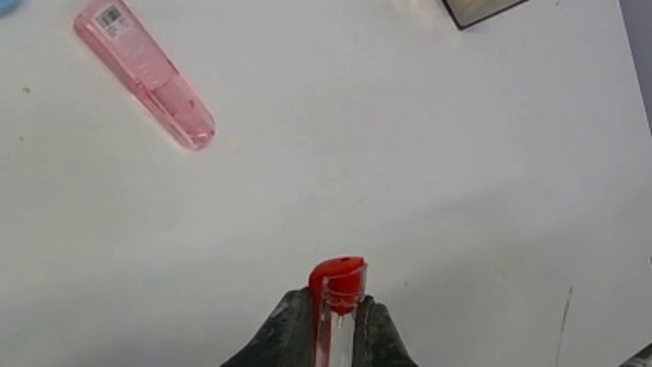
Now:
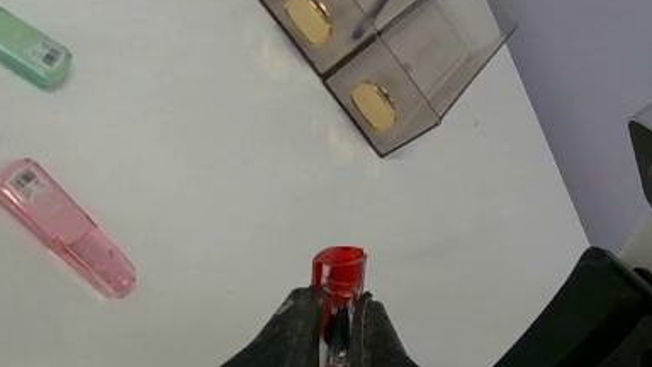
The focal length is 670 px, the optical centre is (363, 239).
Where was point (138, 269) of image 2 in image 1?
[217, 122]
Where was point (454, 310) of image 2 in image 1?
[515, 196]
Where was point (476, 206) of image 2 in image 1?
[548, 91]
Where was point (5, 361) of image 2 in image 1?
[89, 202]
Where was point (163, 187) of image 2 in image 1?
[244, 39]
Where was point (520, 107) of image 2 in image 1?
out of view
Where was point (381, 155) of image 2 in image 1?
[460, 27]
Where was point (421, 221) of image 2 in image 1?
[493, 102]
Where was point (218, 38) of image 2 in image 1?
out of view
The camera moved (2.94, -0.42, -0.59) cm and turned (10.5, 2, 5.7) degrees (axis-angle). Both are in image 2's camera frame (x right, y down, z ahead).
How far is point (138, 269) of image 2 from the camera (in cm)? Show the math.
Match in image 1: (217, 122)
Lens distortion: small
With the camera's turn undone = (217, 122) rotated by (-10.5, -2, -5.7) degrees = (190, 261)
Disparity in x = 190 - 138 = 52 px
Pixels from centre = 190 - 363 = -173 px
Depth = (focal length * move right - pixels from centre * move ahead) / disparity = (670 * 2.94 - (-173) * (-0.59)) / 52 = (1969.8 - 102.07) / 52 = 1867.73 / 52 = 35.9 cm
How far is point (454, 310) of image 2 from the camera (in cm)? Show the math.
Match in image 1: (515, 196)
Lens distortion: small
With the camera's turn undone = (515, 196) rotated by (-10.5, -2, -5.7) degrees = (492, 305)
Disparity in x = 492 - 454 = 38 px
Pixels from centre = 492 - 363 = 129 px
Depth = (focal length * move right - pixels from centre * move ahead) / disparity = (670 * 2.94 - 129 * (-0.59)) / 38 = (1969.8 - (-76.11)) / 38 = 2045.91 / 38 = 53.8 cm
